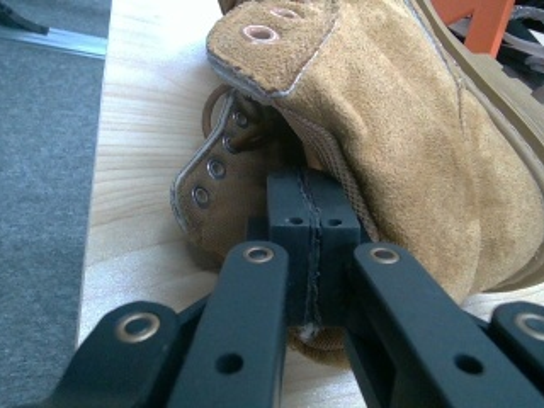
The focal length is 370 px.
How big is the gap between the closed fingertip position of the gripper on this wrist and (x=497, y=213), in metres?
0.063

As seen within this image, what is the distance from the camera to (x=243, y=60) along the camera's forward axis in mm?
94

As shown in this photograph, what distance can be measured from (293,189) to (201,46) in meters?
0.184

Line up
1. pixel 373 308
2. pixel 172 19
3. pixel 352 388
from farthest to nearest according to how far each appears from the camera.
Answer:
pixel 172 19, pixel 352 388, pixel 373 308

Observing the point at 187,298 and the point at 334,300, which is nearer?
the point at 334,300

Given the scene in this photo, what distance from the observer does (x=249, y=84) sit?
9.3 cm

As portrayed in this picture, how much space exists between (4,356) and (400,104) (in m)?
0.765

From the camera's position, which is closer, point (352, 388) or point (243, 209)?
point (243, 209)

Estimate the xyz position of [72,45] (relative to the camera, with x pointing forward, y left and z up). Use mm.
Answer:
(1068, 580, 462)

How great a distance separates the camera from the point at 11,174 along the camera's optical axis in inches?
31.30

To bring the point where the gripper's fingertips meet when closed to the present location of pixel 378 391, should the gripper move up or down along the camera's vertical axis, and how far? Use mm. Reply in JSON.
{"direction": "down", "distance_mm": 40}

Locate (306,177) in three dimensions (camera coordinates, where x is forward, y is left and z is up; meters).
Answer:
(0.107, -0.010, 0.008)

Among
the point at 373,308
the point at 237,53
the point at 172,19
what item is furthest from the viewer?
the point at 172,19

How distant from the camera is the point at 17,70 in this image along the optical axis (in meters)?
0.950

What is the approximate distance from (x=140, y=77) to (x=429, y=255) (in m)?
0.182

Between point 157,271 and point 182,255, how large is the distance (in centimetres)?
1.2

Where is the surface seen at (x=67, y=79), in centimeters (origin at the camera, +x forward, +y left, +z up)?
(99.3, 55.2, 33.7)

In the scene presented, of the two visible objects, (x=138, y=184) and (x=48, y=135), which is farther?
(x=48, y=135)

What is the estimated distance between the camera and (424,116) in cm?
10.4

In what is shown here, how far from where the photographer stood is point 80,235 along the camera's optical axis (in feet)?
2.536

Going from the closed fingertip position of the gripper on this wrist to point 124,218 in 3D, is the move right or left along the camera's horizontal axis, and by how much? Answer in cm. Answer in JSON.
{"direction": "left", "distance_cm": 6.8}

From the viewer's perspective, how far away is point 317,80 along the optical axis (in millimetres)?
92

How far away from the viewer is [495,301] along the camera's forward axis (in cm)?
20.5

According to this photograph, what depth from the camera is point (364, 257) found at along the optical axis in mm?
75

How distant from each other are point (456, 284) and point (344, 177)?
4.2cm

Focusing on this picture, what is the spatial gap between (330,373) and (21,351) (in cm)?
68.7

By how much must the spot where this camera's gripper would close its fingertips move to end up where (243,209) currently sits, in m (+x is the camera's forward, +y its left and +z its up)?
(0.020, 0.015, -0.007)
